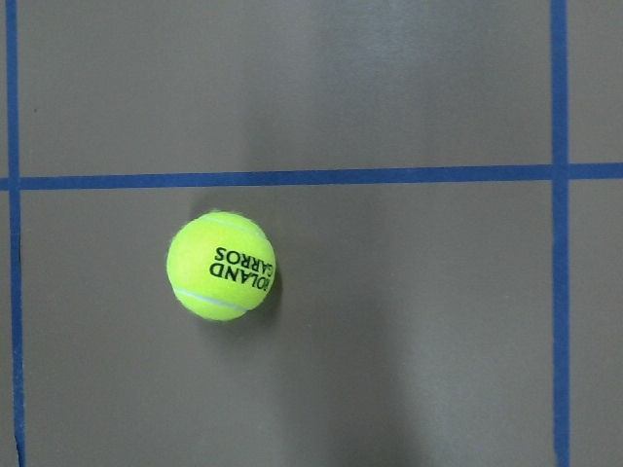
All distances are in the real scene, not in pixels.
Prompt: how far away is the point at (600,29) from the point at (65,346)
Response: 0.427 meters

Prompt: Estimate the distance between the camera and the point at (185,322).
Response: 0.323 meters

Prompt: what is distance of the point at (418,215) to the camera
Response: 0.298 meters

